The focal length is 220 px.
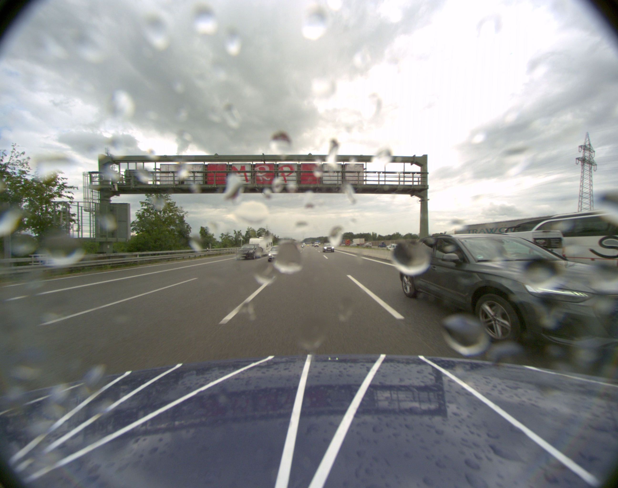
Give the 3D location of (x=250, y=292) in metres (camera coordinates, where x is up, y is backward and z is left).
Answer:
(-1.62, -7.63, 2.09)

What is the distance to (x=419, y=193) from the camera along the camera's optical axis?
54.8ft

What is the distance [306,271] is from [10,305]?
10.9 metres

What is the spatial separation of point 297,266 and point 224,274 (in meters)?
5.32

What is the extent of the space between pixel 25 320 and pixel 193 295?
358 cm

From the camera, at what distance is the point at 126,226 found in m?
17.6

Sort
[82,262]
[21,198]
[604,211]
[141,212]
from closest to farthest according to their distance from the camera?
1. [604,211]
2. [82,262]
3. [21,198]
4. [141,212]

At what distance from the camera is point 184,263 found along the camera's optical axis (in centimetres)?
2084

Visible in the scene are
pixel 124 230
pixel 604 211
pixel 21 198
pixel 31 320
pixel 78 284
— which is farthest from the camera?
pixel 21 198

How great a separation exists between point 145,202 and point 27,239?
2308 cm

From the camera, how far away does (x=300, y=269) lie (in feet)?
45.1

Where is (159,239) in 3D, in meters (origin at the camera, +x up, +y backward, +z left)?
(1.28, -37.61, 26.04)

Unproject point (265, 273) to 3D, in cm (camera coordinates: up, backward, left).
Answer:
(-155, -1218, 250)

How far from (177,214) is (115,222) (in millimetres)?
39656

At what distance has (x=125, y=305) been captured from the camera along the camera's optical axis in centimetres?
635

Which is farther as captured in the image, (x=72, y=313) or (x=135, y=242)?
(x=135, y=242)

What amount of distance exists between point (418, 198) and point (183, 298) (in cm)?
1708

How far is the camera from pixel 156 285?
31.3 feet

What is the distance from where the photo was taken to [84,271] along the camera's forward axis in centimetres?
1422

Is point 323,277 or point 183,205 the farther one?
point 183,205

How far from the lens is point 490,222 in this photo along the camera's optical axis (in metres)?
24.6

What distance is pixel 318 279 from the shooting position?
996 cm

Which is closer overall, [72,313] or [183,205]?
[72,313]
